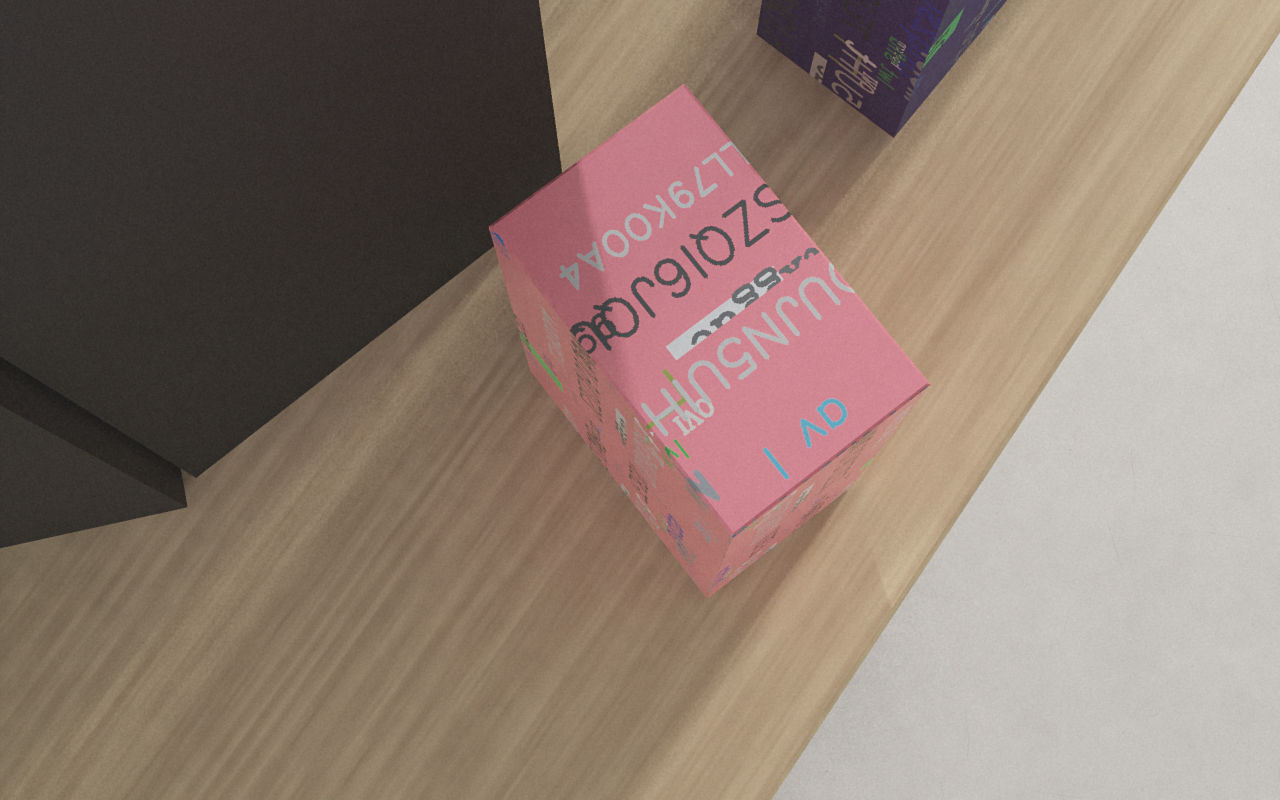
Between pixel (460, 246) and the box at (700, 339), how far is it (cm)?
17.4
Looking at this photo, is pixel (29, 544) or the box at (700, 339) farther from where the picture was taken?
pixel (29, 544)
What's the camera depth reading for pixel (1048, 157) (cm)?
61.2
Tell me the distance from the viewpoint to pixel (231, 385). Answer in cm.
53.8
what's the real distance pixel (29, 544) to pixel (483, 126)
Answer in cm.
21.7
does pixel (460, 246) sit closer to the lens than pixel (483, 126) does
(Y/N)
N.
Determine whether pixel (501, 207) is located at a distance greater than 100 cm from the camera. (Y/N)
N.
